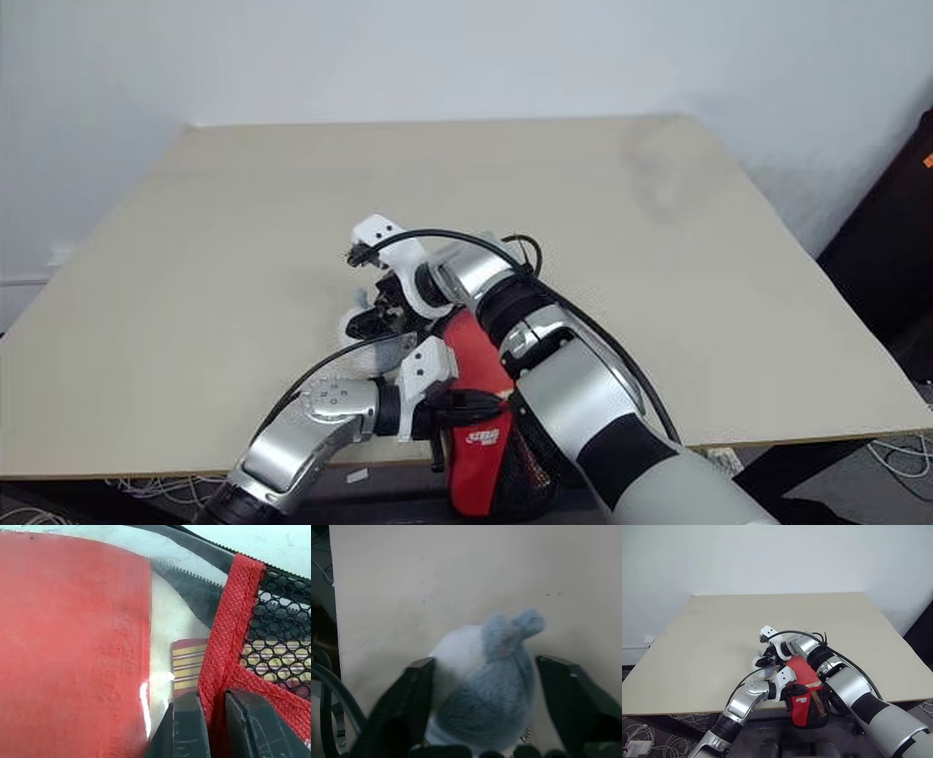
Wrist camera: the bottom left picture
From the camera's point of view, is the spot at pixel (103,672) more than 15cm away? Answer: Nope.
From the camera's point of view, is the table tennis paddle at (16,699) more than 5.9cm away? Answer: Yep.
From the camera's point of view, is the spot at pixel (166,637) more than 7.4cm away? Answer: Yep.
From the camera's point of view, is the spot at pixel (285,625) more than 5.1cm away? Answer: Yep.
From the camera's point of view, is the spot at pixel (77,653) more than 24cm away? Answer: Nope.
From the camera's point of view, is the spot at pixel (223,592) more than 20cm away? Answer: Nope.
